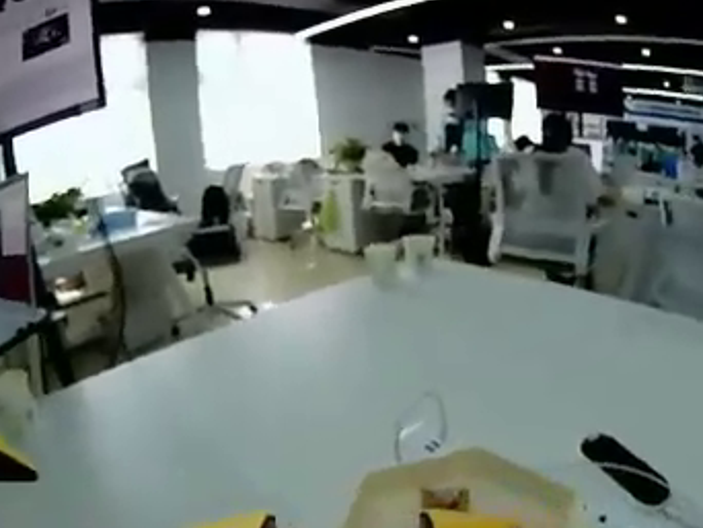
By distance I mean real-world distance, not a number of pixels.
distance the point at (660,496) to the point at (194,68): 204 in
the point at (640,457)–the point at (177,450) distance: 23 in
distance camera to the point at (623,492): 15 in
the point at (194,68) vs the point at (640,457) depth delta: 154 in
